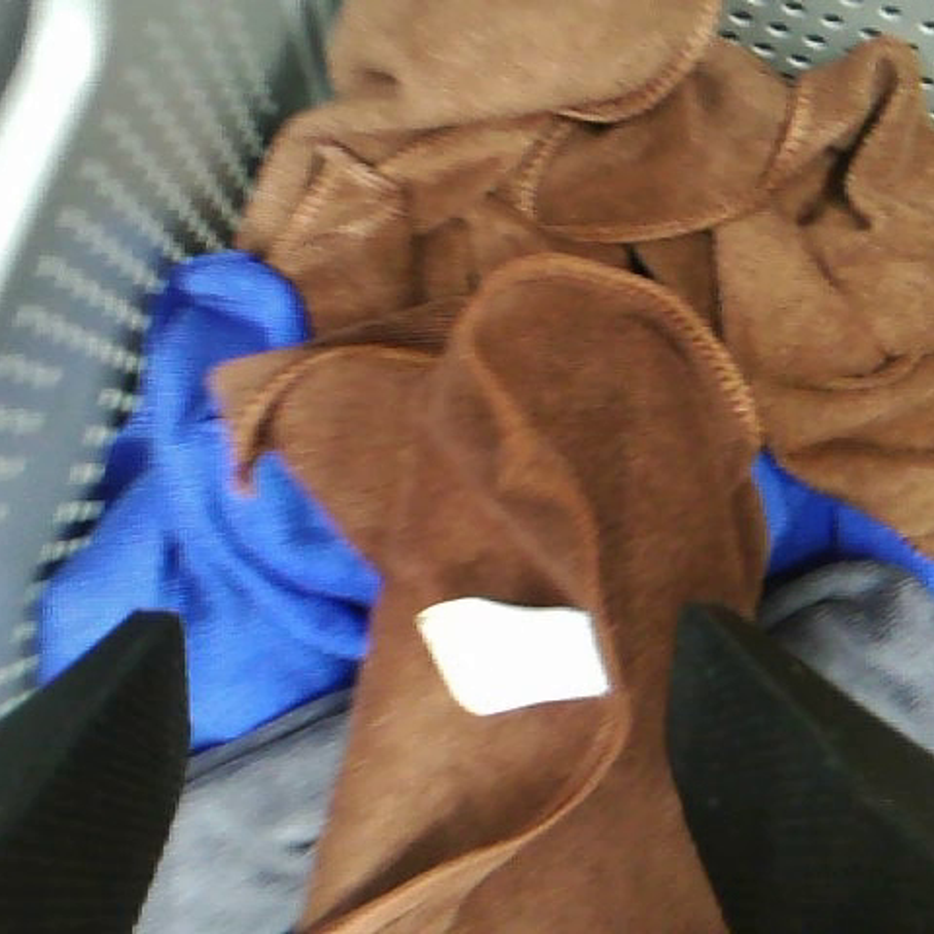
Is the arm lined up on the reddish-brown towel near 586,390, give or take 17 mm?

nope

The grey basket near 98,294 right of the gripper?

nope

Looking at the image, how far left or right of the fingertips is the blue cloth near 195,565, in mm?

left by 56 mm

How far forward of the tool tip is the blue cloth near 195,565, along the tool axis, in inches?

4.4 in

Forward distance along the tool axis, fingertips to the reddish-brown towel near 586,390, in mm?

108 mm

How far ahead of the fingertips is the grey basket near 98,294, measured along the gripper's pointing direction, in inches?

4.3 in

